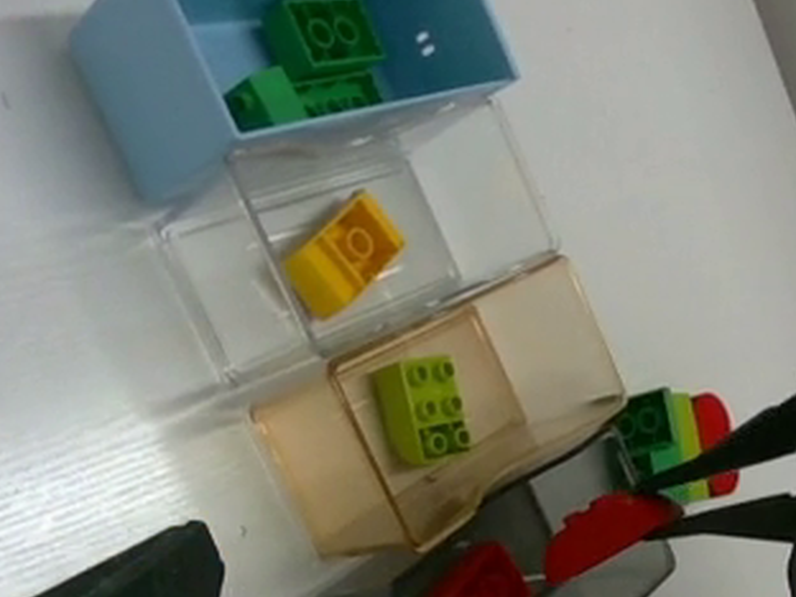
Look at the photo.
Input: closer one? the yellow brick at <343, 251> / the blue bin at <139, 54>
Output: Going with the blue bin.
